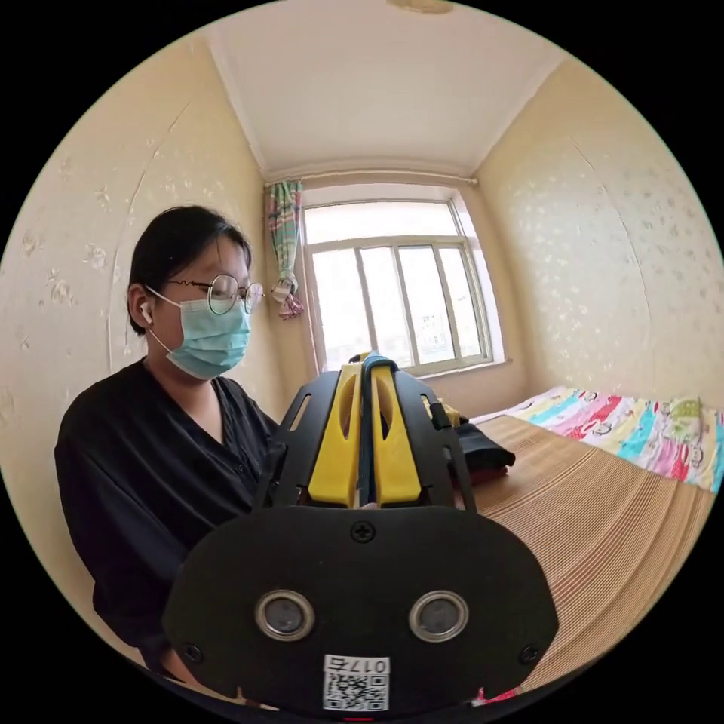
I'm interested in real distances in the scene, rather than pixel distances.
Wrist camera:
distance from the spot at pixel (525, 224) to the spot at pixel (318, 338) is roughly 2.37 metres
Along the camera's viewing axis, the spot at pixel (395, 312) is 2.04 metres out.
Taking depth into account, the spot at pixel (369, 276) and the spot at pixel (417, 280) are 0.50 metres apart.
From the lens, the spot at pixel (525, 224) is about 1.41 metres away.
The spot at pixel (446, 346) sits 2.09 metres from the camera.
